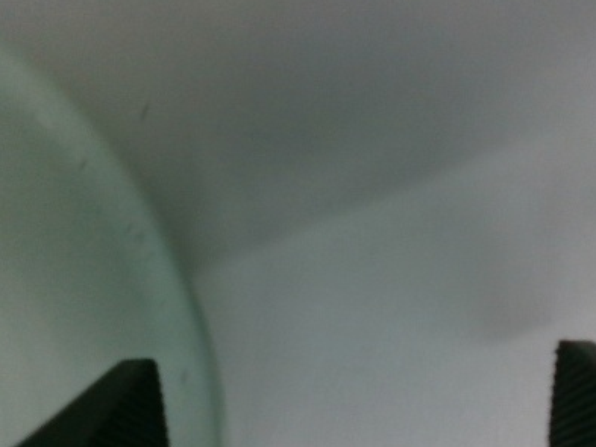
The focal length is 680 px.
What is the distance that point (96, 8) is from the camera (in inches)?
6.20

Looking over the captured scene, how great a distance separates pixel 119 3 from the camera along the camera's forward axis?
157 millimetres

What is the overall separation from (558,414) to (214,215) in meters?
0.087

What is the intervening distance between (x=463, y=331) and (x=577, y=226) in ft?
0.120

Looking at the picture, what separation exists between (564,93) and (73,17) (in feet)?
0.367

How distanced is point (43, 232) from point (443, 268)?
0.311 feet

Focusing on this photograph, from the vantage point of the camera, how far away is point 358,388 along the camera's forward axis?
0.549 feet

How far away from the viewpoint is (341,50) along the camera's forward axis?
154 mm

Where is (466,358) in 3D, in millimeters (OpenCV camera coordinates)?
(41, 33, 165)

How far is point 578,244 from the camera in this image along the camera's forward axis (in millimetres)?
159

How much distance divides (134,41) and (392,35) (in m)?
0.058

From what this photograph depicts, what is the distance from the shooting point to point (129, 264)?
0.165m

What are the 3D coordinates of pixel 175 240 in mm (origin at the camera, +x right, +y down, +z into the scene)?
(-29, 4, 163)

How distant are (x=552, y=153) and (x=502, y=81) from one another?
0.020m

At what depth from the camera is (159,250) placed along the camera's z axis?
16.4 centimetres

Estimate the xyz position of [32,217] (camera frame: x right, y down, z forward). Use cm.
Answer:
(-6.2, -0.1, 16.5)

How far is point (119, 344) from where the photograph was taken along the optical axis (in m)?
0.169

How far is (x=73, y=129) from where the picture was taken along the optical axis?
161 millimetres
